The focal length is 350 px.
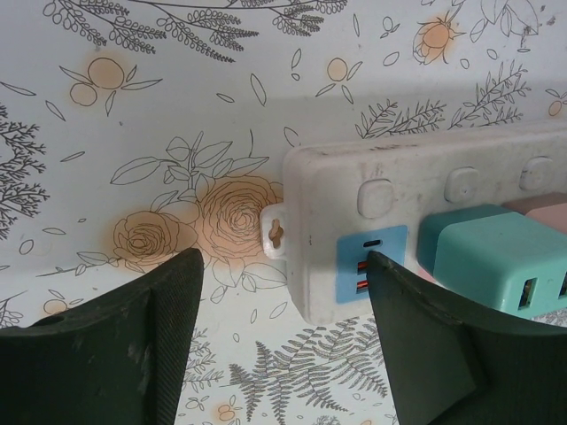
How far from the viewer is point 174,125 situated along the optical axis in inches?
5.36

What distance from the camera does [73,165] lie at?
13.1cm

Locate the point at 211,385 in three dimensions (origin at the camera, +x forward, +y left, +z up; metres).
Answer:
(0.191, 0.038, -0.096)

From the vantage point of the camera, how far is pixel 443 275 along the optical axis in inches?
5.57

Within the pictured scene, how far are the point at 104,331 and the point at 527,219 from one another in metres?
0.154

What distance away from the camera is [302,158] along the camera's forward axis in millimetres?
139

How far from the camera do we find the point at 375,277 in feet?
0.430

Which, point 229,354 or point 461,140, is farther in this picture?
point 229,354

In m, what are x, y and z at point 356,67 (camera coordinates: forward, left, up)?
(0.148, -0.033, 0.063)

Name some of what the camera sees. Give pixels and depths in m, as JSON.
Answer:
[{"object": "teal plug", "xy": [496, 257], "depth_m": 0.118}]

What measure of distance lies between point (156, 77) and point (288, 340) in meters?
0.148

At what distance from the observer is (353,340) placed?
0.210 metres

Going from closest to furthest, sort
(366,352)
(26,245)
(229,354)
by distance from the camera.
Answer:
(26,245) < (229,354) < (366,352)

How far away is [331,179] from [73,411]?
0.101 m

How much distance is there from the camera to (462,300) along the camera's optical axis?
3.48 inches

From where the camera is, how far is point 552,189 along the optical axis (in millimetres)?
167

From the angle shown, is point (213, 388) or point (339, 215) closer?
point (339, 215)

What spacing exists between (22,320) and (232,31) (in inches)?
5.84
